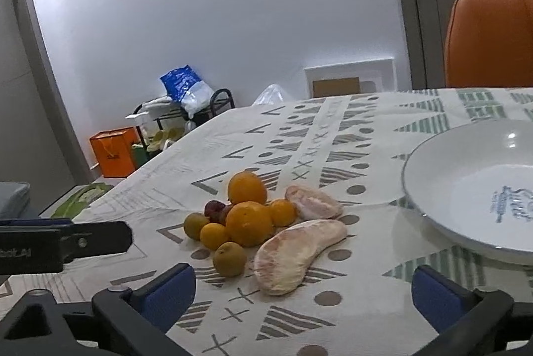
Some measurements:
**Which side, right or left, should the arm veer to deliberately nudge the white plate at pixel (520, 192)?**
right

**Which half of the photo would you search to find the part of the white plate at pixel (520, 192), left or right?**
right

